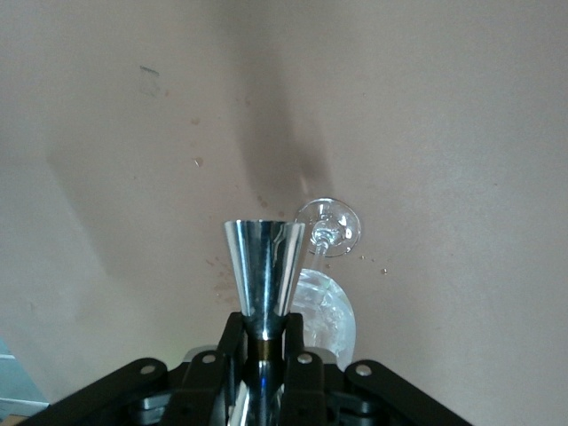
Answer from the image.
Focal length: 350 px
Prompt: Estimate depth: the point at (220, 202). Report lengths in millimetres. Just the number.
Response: 374

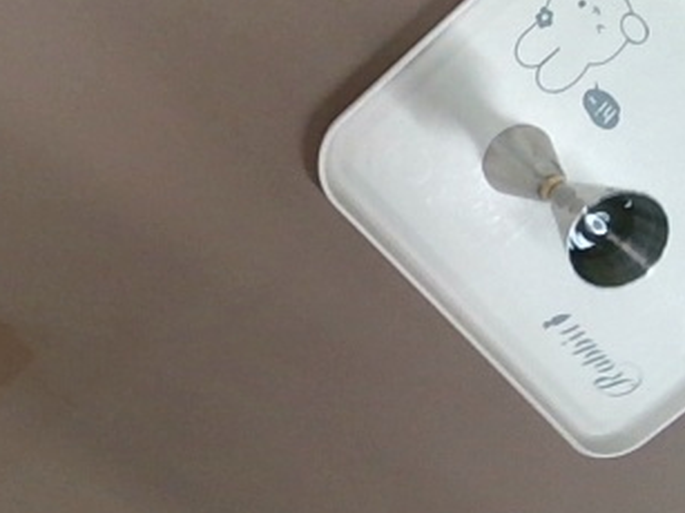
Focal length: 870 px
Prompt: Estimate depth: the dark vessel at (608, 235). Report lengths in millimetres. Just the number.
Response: 385

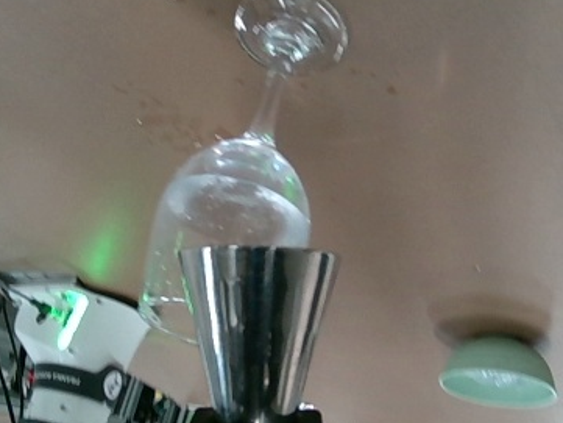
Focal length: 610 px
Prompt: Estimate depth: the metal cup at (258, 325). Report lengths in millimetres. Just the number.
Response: 136

